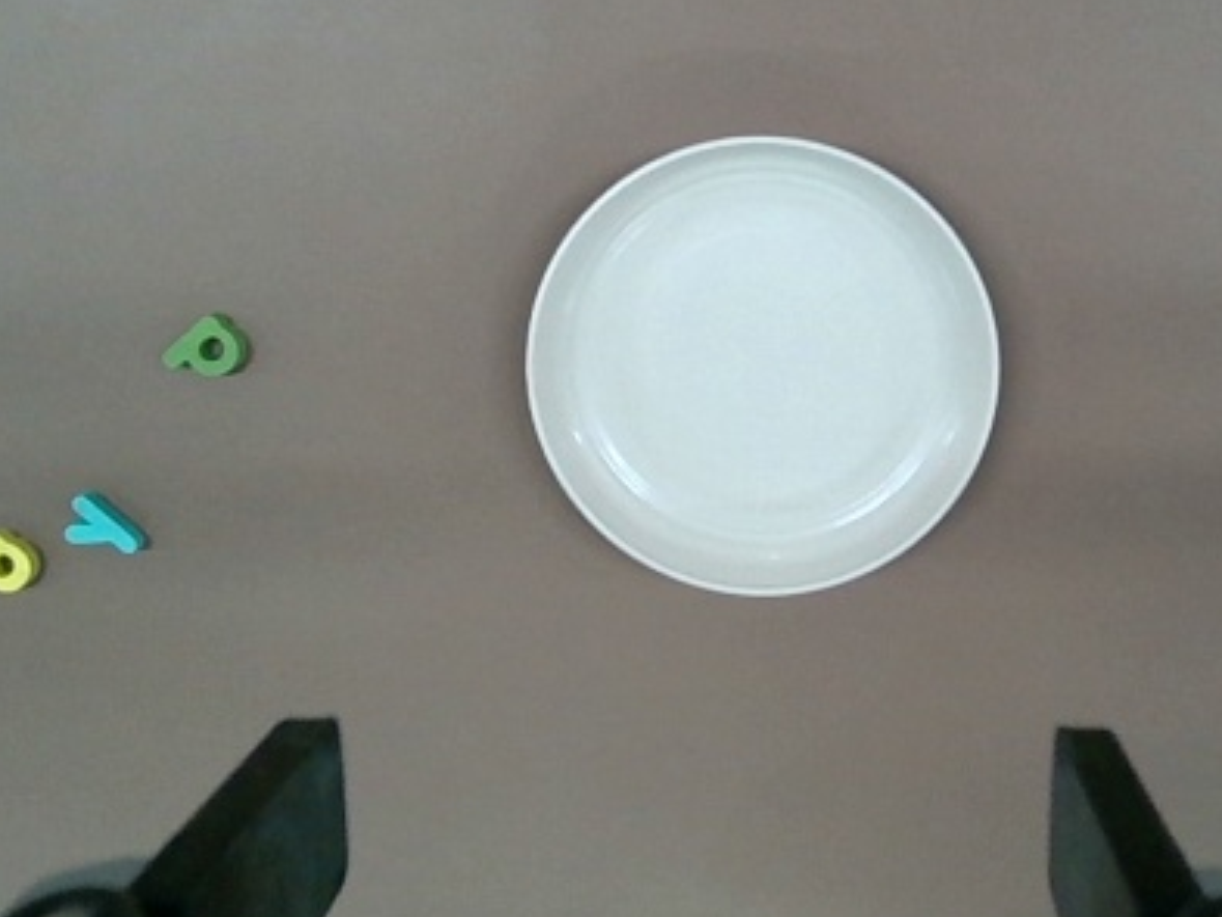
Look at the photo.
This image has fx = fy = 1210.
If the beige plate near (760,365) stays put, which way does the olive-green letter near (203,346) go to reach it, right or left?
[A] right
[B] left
[A]
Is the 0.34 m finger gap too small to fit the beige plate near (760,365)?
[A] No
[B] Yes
[A]
